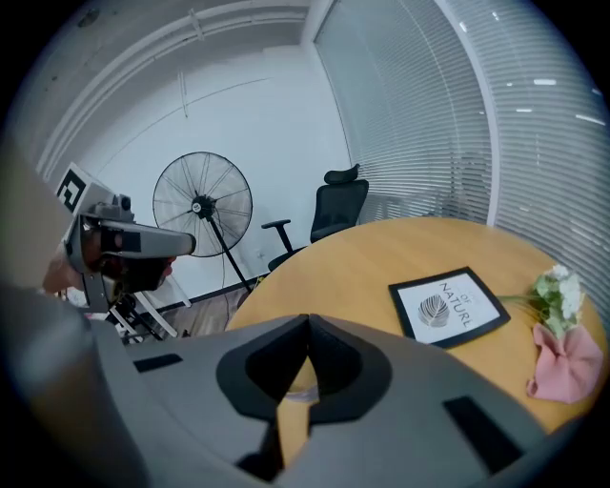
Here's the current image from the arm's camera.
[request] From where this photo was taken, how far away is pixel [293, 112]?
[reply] It's 101.1 cm away.
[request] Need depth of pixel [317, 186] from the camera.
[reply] Pixel [317, 186] sits about 130.0 cm away.
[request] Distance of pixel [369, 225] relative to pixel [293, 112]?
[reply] About 123.2 cm apart.
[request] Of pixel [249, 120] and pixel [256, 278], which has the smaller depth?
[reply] That's pixel [249, 120].
